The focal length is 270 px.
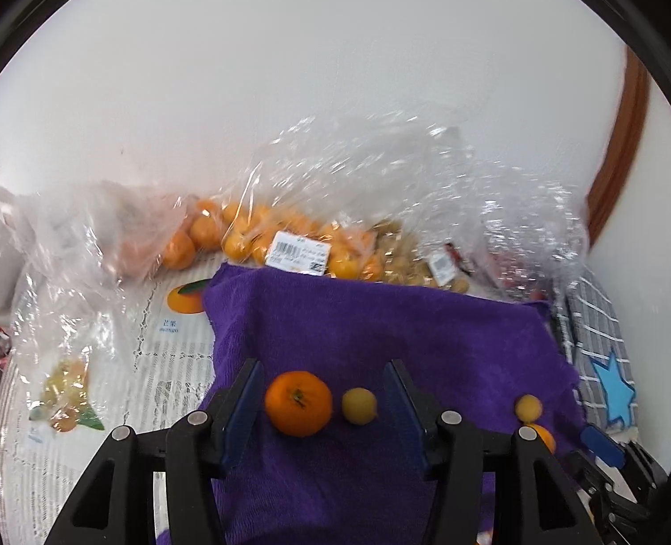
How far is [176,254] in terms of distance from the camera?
9.01 inches

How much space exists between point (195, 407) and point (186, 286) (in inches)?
4.67

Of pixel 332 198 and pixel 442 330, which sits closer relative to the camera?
pixel 442 330

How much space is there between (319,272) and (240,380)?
6.68 inches

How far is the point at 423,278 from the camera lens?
27.4 cm

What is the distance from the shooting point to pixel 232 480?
0.345ft

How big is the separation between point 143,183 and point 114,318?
7.78 inches

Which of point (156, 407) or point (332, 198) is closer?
point (156, 407)

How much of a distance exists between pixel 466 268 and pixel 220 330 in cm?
26.1

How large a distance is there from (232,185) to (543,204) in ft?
1.128

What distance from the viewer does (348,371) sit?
0.656 feet

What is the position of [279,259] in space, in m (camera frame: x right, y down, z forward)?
(-0.053, -0.013, 0.257)

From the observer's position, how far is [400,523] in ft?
0.382

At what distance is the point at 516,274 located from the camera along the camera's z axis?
0.301 m

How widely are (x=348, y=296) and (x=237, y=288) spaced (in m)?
0.090

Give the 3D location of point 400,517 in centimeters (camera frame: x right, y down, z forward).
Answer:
(4.5, 15.7, 12.0)

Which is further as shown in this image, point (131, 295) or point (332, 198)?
point (332, 198)

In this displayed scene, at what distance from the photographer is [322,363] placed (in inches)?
7.84

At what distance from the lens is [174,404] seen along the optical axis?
0.151 metres

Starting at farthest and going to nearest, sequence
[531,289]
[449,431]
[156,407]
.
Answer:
[531,289] > [156,407] > [449,431]

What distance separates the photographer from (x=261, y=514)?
10.2 centimetres

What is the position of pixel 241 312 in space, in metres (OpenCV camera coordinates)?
(-0.066, 0.028, 0.184)

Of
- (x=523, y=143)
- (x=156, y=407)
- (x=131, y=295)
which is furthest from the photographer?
(x=523, y=143)
